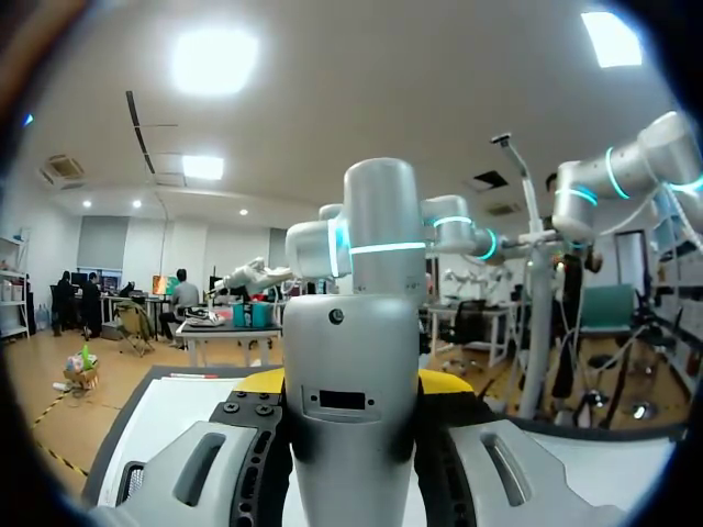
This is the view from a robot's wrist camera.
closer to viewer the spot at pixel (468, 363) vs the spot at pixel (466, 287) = spot at pixel (468, 363)
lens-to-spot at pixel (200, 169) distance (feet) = 8.0
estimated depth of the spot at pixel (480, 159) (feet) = 7.7
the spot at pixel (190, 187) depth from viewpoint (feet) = 9.6
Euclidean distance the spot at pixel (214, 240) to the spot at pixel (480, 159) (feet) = 15.9
